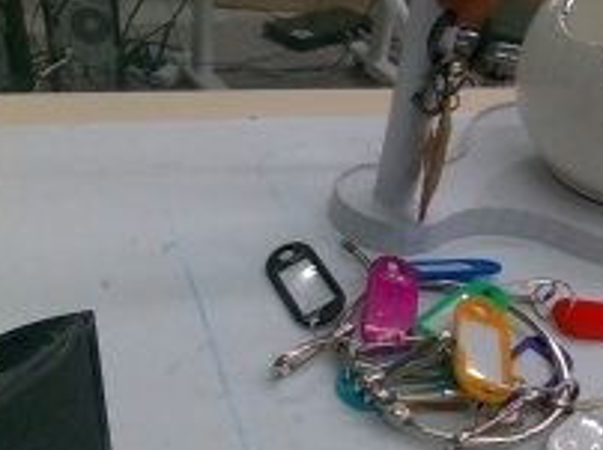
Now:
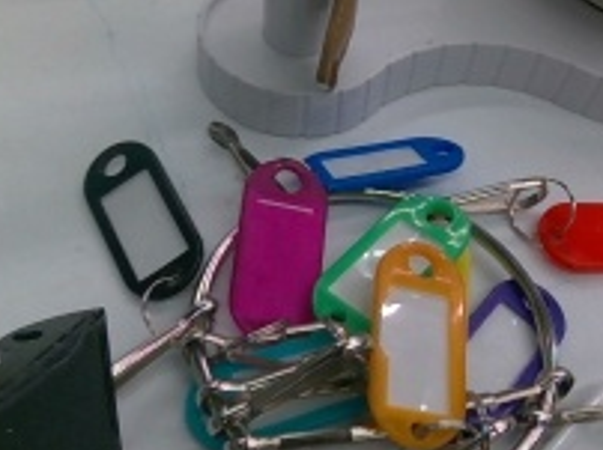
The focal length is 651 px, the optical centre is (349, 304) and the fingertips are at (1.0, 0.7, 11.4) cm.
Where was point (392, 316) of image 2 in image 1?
[466, 332]
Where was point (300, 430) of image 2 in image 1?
[411, 394]
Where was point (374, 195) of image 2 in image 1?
[446, 284]
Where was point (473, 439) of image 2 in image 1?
[518, 402]
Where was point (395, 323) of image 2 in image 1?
[468, 336]
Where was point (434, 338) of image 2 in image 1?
[492, 347]
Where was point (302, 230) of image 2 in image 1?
[404, 294]
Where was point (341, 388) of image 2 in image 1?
[435, 374]
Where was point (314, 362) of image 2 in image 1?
[419, 355]
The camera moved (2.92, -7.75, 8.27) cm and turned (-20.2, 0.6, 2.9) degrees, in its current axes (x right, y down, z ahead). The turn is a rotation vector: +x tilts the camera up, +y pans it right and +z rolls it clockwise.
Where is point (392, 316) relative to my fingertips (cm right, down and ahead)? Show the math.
Match in image 1: (466, 332)
Lens distortion: small
Corrected for the turn = (466, 332) rotated by (20.2, -0.6, -2.9) degrees = (460, 90)
Shift in y = 90 - 316 = -226 px
Pixels from centre = 90 - 304 = -214 px
Depth = (focal length * move down - pixels from centre * move ahead) / shift = (651 * (-7.75) - (-214) * 8.27) / (-226) = (-5045.25 - (-1769.78)) / (-226) = -3275.47 / (-226) = 14.5 cm
Right of the camera = (x - centre x) * depth / focal length = (392 - 349) * 14.5 / 651 = 1.0 cm
Down from the camera = (y - centre y) * depth / focal length = (316 - 304) * 14.5 / 651 = 0.3 cm
From the fingertips = (right, down, depth) - fingertips = (1.0, 0.3, 14.5) - (1.0, 0.7, 11.4) = (0.0, -0.4, 3.1) cm
If I closed now, would that point be between the fingertips? no
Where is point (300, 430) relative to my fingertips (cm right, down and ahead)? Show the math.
Match in image 1: (411, 394)
Lens distortion: small
Corrected for the turn = (411, 394) rotated by (20.2, -0.6, -2.9) degrees = (404, 159)
Shift in y = 159 - 430 = -271 px
Pixels from centre = 159 - 304 = -145 px
Depth = (focal length * move down - pixels from centre * move ahead) / shift = (651 * (-7.75) - (-145) * 8.27) / (-271) = (-5045.25 - (-1199.15)) / (-271) = -3846.1 / (-271) = 14.2 cm
Right of the camera = (x - centre x) * depth / focal length = (300 - 349) * 14.2 / 651 = -1.1 cm
Down from the camera = (y - centre y) * depth / focal length = (430 - 304) * 14.2 / 651 = 2.7 cm
From the fingertips = (right, down, depth) - fingertips = (-1.1, 2.7, 14.2) - (1.0, 0.7, 11.4) = (-2.1, 2.0, 2.8) cm
If I closed now, would that point be between the fingertips? no
